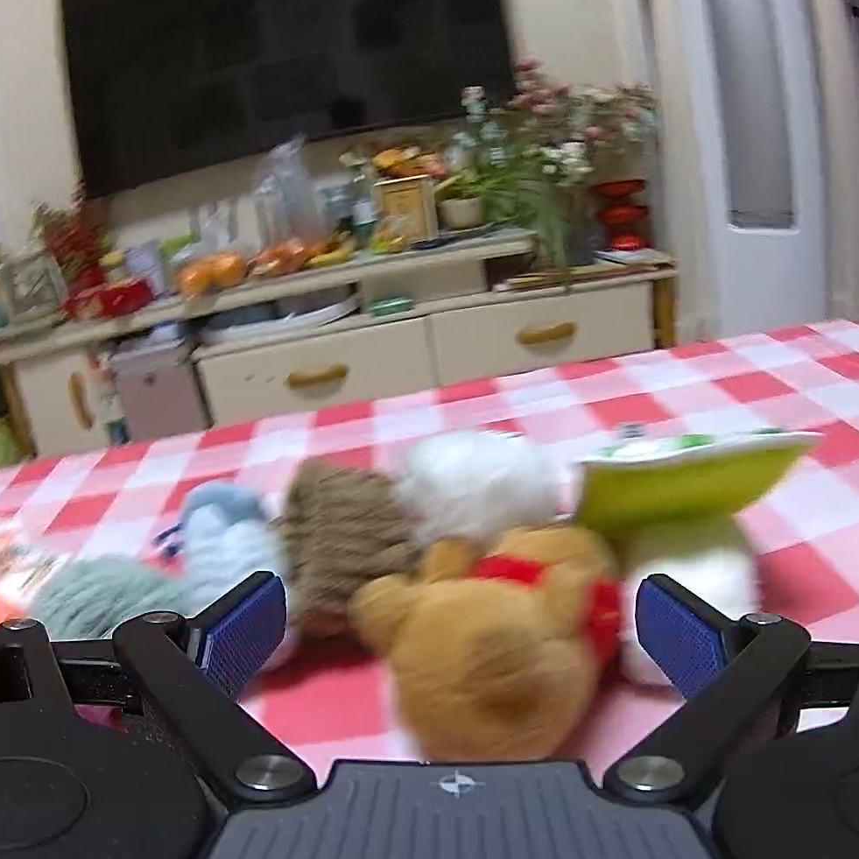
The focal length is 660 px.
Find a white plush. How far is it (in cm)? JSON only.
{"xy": [483, 475], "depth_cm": 25.1}
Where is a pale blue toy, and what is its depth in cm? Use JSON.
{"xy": [220, 529], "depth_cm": 27.1}
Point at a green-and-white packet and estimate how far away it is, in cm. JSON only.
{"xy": [685, 475], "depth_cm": 22.9}
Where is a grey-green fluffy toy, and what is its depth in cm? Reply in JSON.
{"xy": [96, 593], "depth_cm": 24.0}
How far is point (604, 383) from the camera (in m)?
0.51
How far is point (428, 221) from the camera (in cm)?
136.6
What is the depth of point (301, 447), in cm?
47.6
